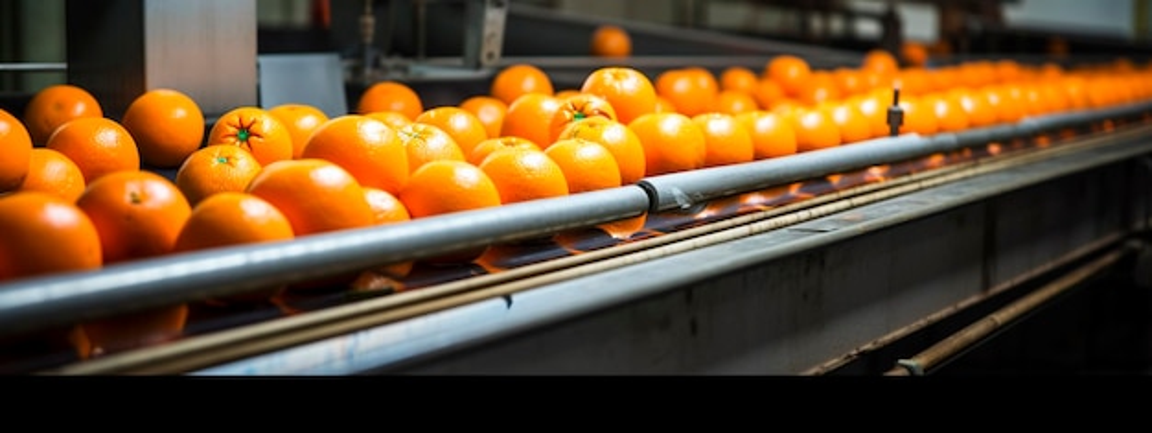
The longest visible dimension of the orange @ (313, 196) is 7.5cm.
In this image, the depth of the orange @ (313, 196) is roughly 108.0cm.
